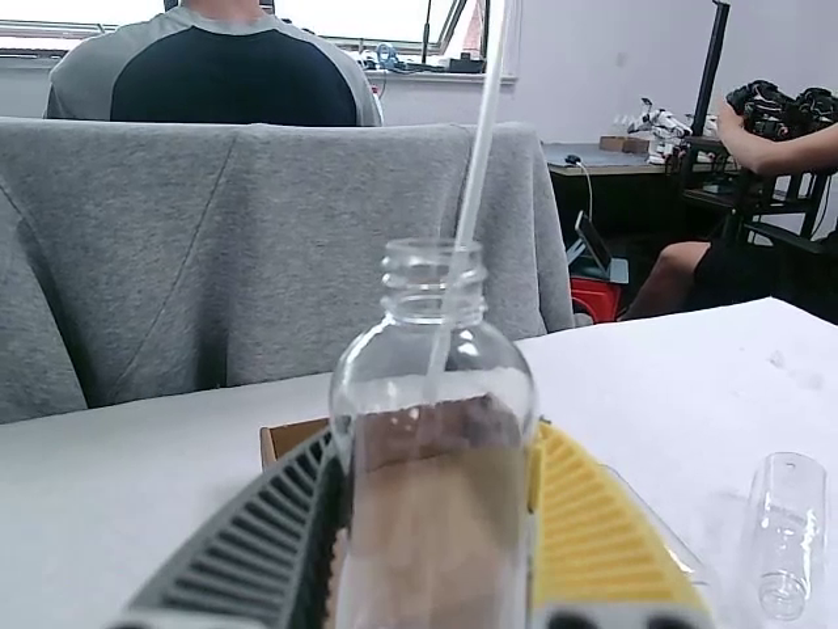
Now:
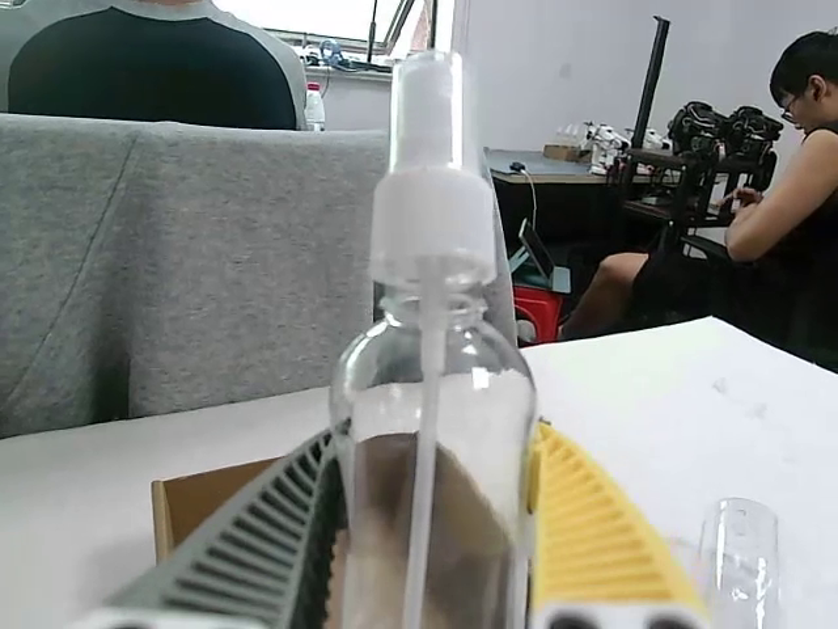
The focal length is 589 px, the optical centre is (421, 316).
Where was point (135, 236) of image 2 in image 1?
[234, 224]
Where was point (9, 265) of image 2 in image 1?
[131, 251]
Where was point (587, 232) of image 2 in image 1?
[646, 223]
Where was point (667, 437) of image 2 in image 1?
[721, 402]
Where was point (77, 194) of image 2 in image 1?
[187, 188]
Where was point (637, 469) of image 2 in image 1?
[690, 430]
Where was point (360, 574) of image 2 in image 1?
moved
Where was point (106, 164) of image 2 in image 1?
[211, 162]
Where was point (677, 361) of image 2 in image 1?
[733, 336]
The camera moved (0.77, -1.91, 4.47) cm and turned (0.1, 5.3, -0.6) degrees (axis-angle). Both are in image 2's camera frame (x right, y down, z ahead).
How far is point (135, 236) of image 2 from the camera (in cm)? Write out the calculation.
Same point in image 1: (234, 224)
Lens distortion: small
Corrected for the turn = (234, 224) rotated by (-0.1, -5.3, 0.6) degrees = (173, 220)
Parallax in x = 173 − 135 = 38 px
Pixels from centre = 173 − 421 = -248 px
Depth = (focal length × move right − pixels from centre × move ahead) / parallax = (589 × 0.77 − (-248) × 4.47) / 38 = (453.53 − (-1108.56)) / 38 = 1562.09 / 38 = 41.1 cm
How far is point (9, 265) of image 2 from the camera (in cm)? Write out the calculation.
Same point in image 1: (131, 251)
Lens distortion: small
Corrected for the turn = (131, 251) rotated by (-0.1, -5.3, 0.6) degrees = (61, 245)
Parallax in x = 61 − 9 = 52 px
Pixels from centre = 61 − 421 = -360 px
Depth = (focal length × move right − pixels from centre × move ahead) / parallax = (589 × 0.77 − (-360) × 4.47) / 52 = (453.53 − (-1609.2)) / 52 = 2062.73 / 52 = 39.7 cm
